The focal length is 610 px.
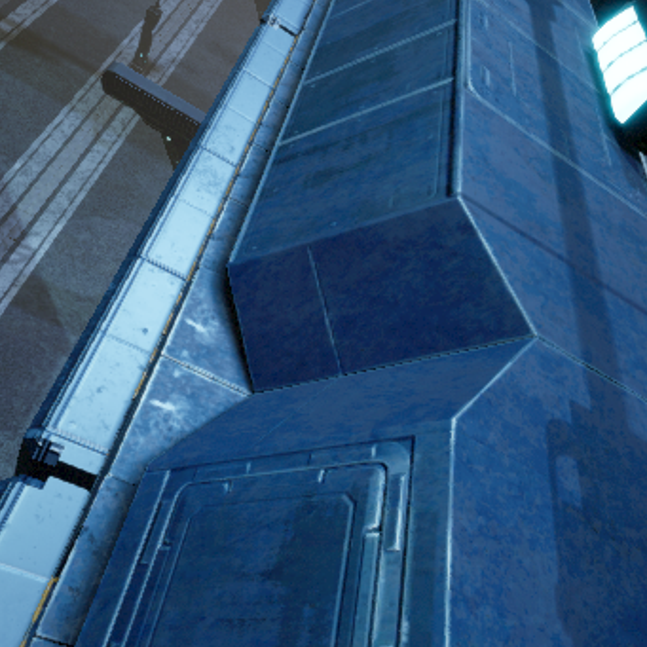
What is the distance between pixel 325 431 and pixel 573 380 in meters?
0.77

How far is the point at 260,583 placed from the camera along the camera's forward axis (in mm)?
1297

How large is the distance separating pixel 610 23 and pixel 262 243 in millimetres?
2951

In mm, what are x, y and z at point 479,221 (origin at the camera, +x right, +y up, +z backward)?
(513, 319, -2093)

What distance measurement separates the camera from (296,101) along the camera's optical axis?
3472mm

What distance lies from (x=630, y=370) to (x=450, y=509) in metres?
1.09

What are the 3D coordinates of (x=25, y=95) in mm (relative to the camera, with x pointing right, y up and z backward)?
(-10439, 7727, -22719)

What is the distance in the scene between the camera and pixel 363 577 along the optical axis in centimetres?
121

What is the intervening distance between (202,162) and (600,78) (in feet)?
9.66

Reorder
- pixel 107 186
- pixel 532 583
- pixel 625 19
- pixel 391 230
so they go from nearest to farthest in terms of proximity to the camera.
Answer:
pixel 532 583
pixel 391 230
pixel 625 19
pixel 107 186

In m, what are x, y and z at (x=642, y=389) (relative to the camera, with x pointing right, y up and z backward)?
(1.04, -0.23, -1.98)

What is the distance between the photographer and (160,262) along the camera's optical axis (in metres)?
4.31

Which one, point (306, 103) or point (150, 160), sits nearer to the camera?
point (306, 103)

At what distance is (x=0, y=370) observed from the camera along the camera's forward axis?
15806mm

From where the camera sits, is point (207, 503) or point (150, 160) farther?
point (150, 160)

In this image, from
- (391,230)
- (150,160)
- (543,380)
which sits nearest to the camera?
(543,380)

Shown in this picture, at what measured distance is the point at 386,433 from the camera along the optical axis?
1.48 metres

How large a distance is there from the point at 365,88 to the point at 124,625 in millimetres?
2677

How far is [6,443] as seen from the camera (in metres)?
14.7

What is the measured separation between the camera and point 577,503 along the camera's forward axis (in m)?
1.47

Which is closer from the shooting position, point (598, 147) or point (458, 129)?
point (458, 129)

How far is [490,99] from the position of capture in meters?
2.81

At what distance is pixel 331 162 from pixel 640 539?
6.27ft
